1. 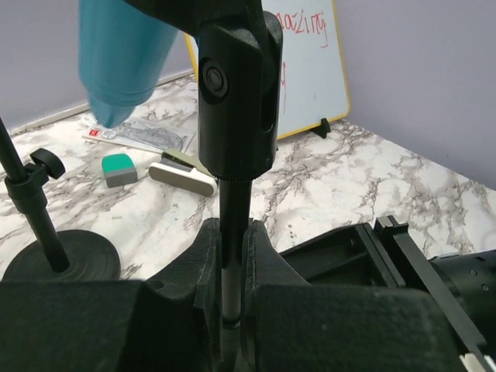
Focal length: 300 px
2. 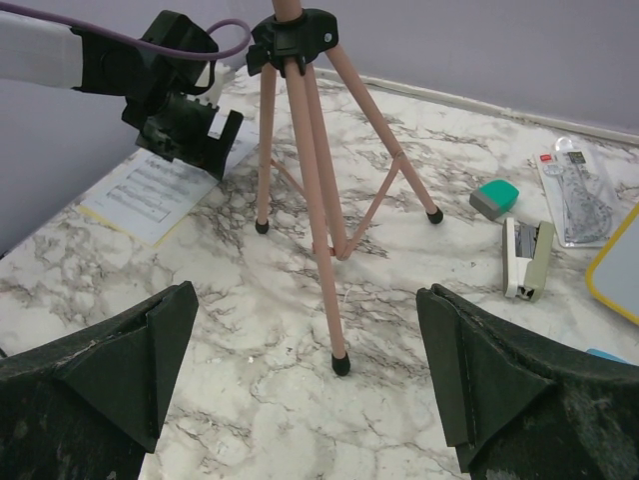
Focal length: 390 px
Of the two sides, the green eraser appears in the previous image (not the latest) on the left.
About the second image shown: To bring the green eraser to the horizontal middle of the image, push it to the left.
